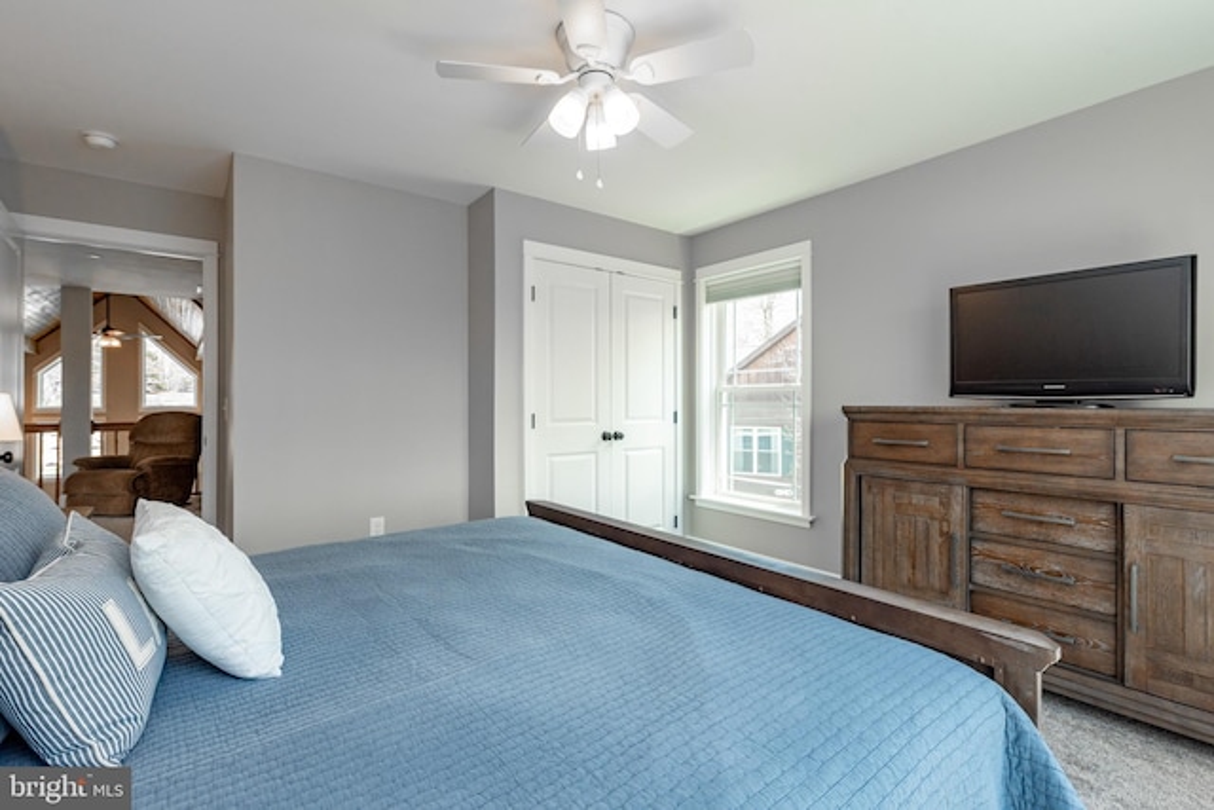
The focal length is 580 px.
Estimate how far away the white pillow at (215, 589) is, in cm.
100.8
